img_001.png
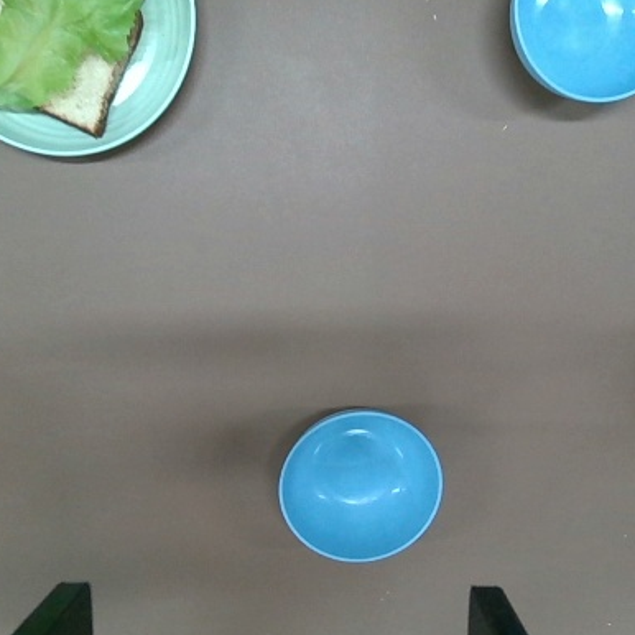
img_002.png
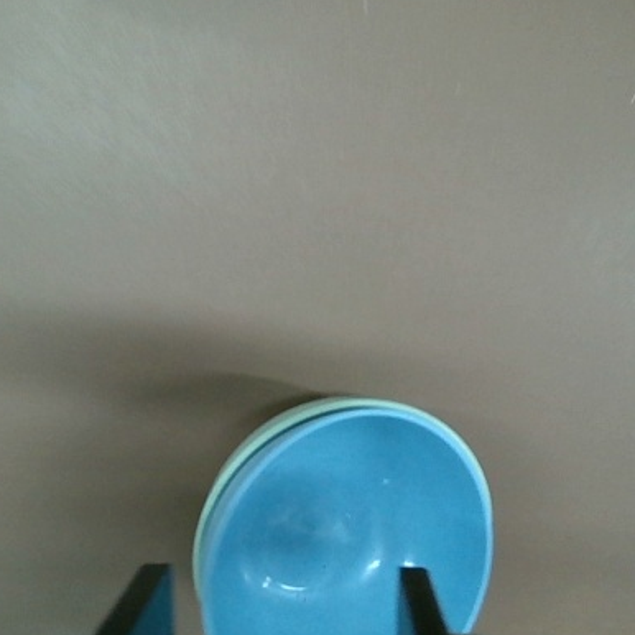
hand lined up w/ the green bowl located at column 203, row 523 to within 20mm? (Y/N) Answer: N.
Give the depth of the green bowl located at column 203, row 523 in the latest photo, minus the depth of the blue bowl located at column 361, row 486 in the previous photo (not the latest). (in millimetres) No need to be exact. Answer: -290mm.
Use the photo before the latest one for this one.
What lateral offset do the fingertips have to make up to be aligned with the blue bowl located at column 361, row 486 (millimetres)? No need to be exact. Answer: 42mm to the right.
